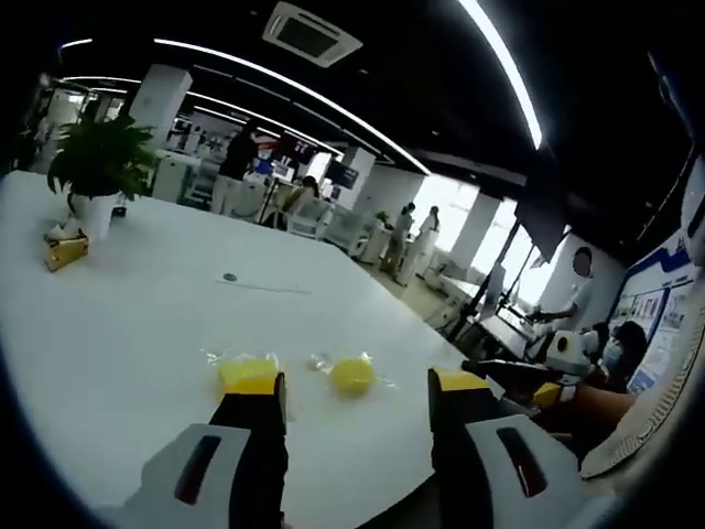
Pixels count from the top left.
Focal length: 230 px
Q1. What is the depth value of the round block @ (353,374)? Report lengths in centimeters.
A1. 38.8 centimeters, roughly.

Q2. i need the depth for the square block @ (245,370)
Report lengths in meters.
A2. It's about 0.282 meters away.

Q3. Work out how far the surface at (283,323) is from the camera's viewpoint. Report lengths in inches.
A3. The depth is 19.7 inches.

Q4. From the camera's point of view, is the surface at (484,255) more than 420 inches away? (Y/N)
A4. N.

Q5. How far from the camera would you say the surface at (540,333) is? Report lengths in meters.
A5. Looks like 1.734 meters.

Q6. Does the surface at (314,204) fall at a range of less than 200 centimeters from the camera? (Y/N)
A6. N.

